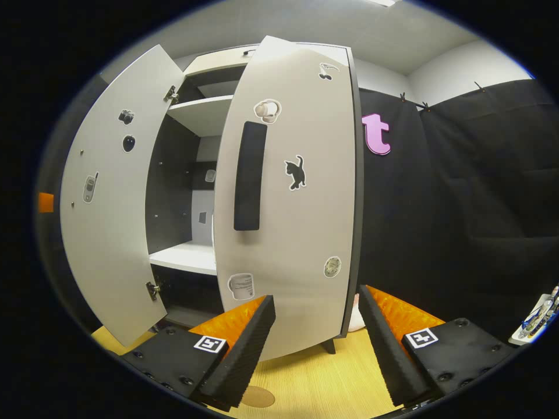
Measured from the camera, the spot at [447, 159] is 744 millimeters away.
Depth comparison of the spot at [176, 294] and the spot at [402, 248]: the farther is the spot at [402, 248].
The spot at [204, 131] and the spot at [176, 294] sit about 644 millimeters from each other.
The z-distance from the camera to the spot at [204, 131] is 604 millimeters.
